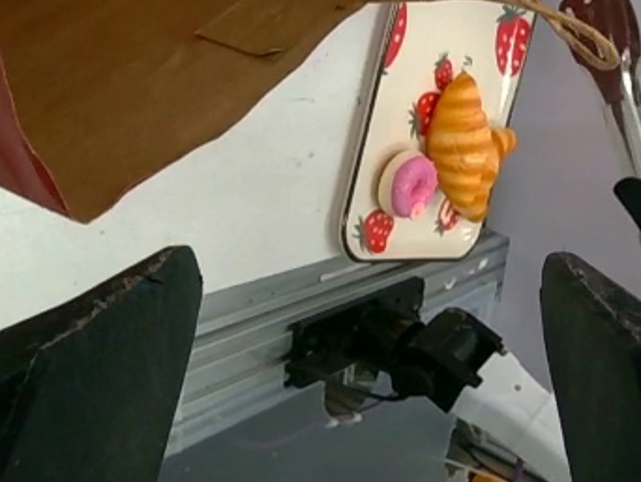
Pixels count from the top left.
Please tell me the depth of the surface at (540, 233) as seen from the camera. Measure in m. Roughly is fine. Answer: The camera is 0.94 m from the surface at (540, 233).
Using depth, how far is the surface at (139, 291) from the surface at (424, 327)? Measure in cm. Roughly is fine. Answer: 63 cm or so.
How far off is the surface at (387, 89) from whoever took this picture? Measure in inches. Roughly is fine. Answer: About 27 in.
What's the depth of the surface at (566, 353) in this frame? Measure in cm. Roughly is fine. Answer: 12 cm or so.
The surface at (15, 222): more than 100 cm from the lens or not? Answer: No.
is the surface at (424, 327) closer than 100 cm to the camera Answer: Yes.
